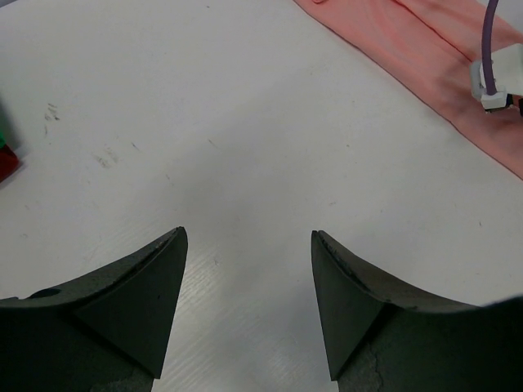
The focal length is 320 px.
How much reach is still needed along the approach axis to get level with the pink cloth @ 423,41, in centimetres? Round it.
36 cm.
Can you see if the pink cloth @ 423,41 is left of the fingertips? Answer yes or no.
No.
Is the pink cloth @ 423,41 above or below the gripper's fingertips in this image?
Above.
